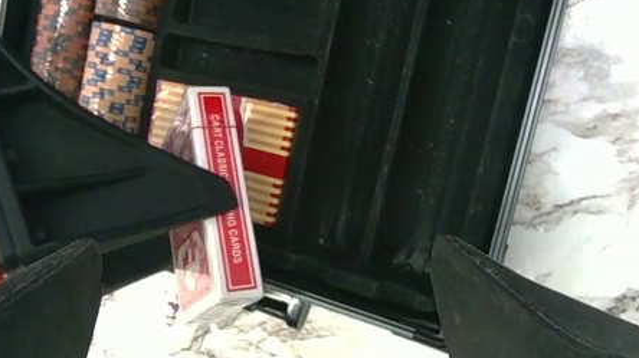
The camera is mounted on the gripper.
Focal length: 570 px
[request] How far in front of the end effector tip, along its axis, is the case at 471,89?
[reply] 131 mm
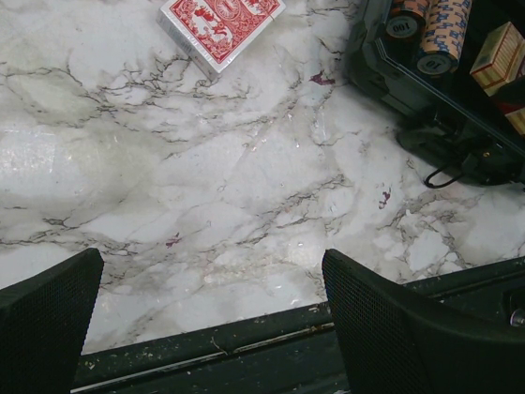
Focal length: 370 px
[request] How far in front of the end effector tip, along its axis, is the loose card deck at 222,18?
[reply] 221 mm
